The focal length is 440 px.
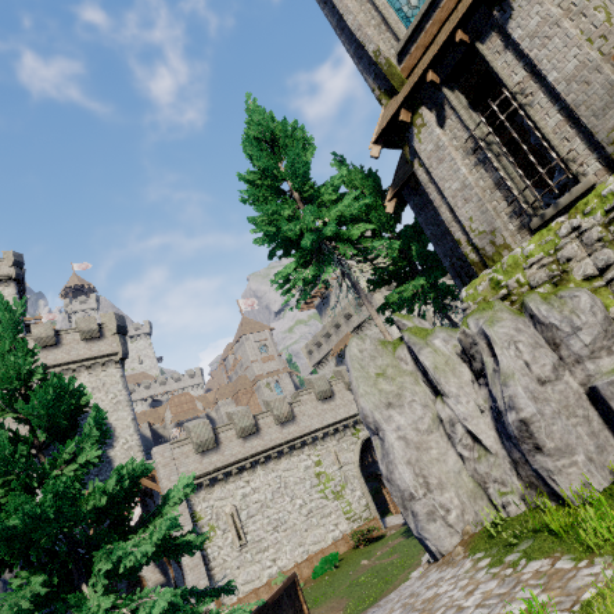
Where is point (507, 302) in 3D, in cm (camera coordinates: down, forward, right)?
(-11, 1099, 516)

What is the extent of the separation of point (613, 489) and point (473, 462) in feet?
11.0

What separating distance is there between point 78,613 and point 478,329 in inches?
379

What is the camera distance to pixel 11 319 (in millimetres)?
11090

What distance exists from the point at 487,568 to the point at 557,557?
5.05 ft

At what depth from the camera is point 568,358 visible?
8.64 m

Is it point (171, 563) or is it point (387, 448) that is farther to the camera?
point (171, 563)

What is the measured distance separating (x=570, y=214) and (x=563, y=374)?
3852 millimetres

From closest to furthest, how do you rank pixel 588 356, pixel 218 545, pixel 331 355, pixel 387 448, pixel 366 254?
1. pixel 588 356
2. pixel 387 448
3. pixel 366 254
4. pixel 218 545
5. pixel 331 355

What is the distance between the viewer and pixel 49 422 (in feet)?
33.5

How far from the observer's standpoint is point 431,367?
11.5m

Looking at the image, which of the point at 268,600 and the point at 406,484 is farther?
the point at 268,600

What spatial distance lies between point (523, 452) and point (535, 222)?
18.4 ft

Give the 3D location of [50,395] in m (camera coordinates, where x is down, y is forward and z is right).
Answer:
(1.90, 10.09, -5.50)

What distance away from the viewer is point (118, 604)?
8404 mm

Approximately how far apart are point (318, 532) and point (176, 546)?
24053 mm

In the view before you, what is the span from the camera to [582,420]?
819cm

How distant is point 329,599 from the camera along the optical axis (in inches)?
869

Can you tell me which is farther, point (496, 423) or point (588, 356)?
point (496, 423)

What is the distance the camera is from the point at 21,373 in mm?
10177

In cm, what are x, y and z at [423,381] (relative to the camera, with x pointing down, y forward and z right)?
(211, 1248, 336)

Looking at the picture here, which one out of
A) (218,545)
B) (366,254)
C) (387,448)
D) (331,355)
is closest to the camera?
(387,448)

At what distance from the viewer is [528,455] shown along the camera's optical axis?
8169 millimetres
